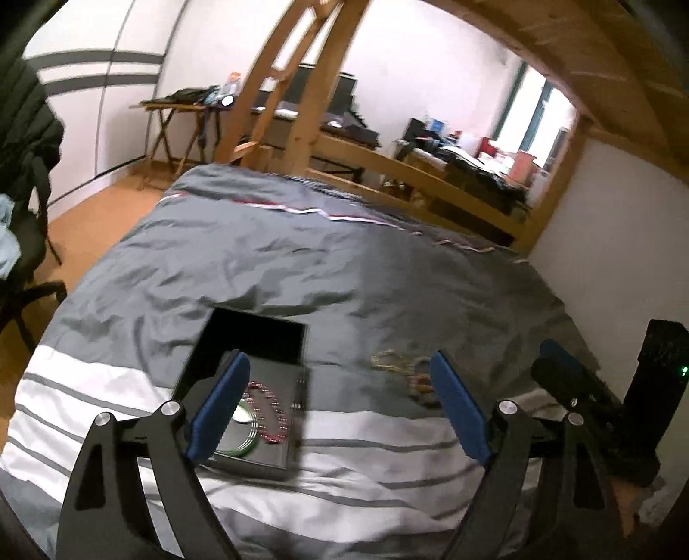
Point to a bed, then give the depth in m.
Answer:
(266, 259), 0.462 m

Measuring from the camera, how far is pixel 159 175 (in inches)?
69.82

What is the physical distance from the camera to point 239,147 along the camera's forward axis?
69.4cm

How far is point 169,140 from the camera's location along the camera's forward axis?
1761 mm

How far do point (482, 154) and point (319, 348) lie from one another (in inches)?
73.92

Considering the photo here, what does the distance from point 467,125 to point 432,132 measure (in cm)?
73.2

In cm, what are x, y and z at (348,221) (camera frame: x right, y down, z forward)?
(1.6, -16.8, 67.0)

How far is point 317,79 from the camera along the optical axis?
2.322ft

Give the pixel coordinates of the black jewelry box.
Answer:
(296, 384)

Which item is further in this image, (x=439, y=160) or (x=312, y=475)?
(x=439, y=160)

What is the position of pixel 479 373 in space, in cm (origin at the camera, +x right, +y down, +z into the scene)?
(25.3, 16.0, 42.8)

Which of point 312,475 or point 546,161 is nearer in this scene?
point 312,475

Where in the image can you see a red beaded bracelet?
(264, 414)

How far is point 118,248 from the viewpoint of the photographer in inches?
13.53

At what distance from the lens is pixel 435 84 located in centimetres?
156.5

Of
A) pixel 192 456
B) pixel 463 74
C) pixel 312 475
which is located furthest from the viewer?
pixel 463 74

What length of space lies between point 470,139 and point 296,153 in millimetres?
1501

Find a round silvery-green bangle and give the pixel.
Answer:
(240, 435)

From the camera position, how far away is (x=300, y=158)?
34.84 inches

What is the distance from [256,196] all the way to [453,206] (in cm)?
83.5

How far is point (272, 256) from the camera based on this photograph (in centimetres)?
47.4
